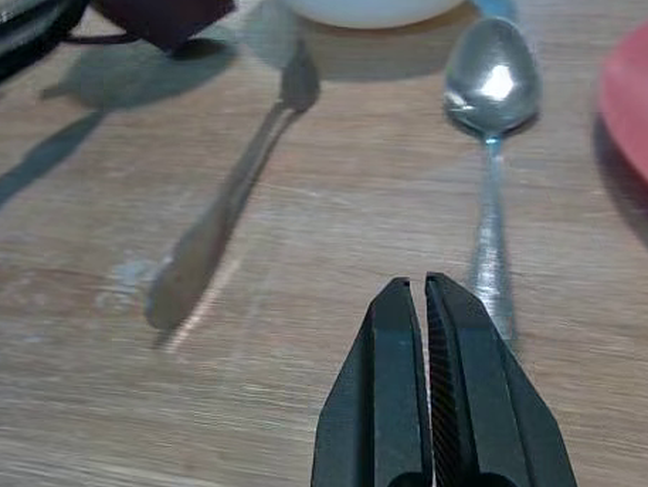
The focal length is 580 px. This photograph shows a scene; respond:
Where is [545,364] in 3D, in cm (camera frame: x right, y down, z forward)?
(6.3, 3.5, 16.3)

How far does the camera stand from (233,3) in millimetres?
308

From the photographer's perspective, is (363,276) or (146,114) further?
(146,114)

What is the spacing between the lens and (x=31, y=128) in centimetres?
28.7

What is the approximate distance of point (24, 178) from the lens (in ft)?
0.851

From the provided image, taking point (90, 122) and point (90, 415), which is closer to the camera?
point (90, 415)

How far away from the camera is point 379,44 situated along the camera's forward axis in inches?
11.71

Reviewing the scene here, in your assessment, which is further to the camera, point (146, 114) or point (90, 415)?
point (146, 114)

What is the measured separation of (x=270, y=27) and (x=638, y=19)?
199 millimetres

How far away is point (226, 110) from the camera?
275mm

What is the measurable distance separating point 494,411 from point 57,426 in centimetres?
14.5

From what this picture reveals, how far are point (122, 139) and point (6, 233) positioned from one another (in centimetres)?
6.5

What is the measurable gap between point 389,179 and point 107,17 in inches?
6.85

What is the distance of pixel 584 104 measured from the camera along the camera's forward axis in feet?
0.793

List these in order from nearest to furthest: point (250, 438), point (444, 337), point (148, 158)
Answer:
point (444, 337)
point (250, 438)
point (148, 158)

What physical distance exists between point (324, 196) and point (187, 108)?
0.326 feet

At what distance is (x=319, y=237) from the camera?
0.685ft

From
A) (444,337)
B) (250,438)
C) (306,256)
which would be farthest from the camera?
(306,256)

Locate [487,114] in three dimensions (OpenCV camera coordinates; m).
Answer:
(0.067, -0.053, 0.231)

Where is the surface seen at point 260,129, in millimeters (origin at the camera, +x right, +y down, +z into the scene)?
(-29, -52, 260)

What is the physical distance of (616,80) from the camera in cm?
21.6

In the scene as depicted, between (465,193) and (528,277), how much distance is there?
0.044 metres

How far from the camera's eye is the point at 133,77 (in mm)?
307
